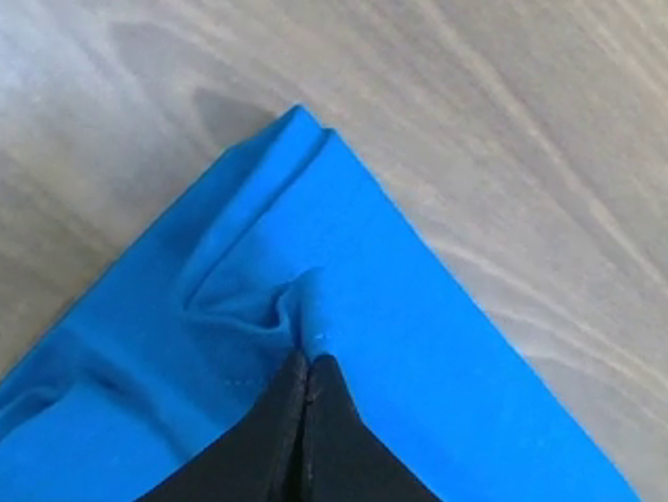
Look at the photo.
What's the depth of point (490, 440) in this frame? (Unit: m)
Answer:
0.237
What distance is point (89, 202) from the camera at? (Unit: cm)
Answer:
19.2
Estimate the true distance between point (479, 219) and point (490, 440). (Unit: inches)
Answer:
2.5
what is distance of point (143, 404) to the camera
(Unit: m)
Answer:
0.197
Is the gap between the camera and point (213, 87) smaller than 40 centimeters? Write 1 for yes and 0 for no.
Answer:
1
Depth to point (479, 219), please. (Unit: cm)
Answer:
23.0
